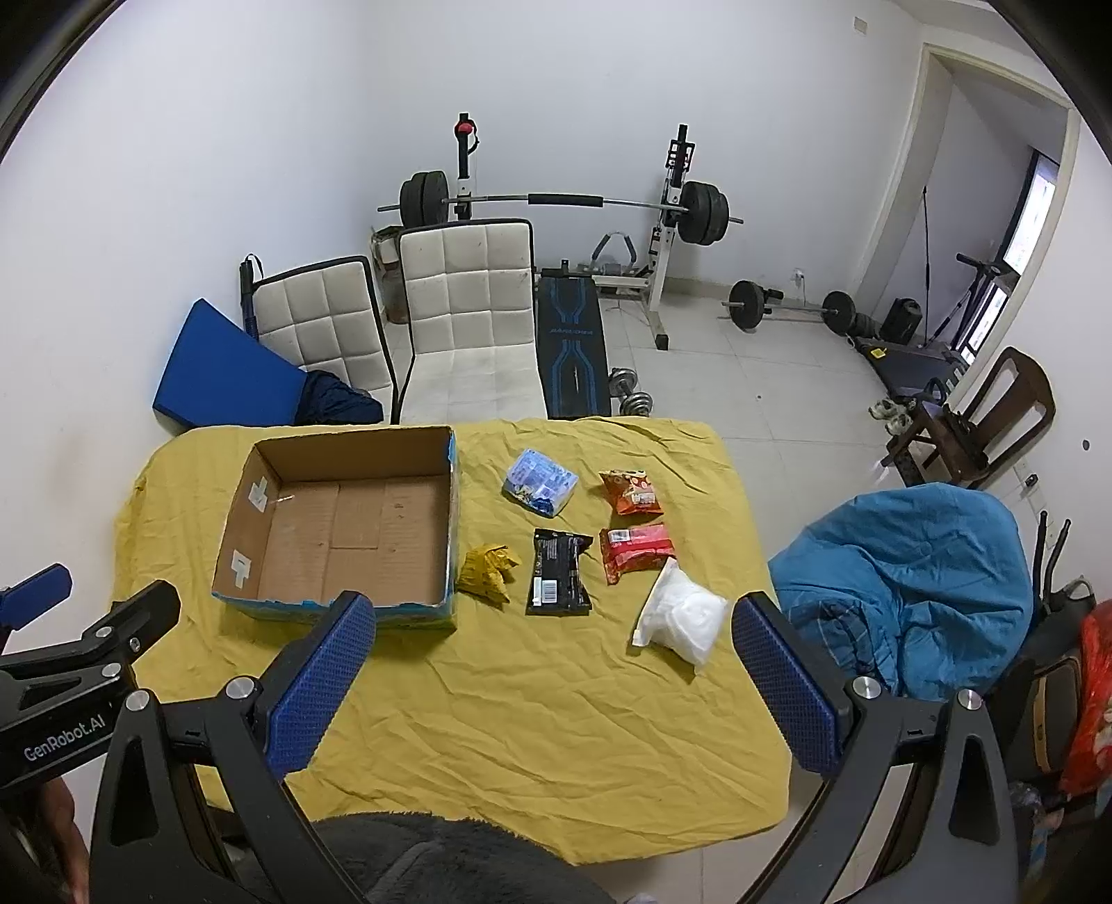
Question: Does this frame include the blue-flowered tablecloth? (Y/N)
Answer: N

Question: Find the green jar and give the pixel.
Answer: No green jar in view, so I can't say.

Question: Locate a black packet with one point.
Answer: <557, 571>

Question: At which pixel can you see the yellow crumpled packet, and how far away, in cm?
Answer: <488, 569>, 54.4cm

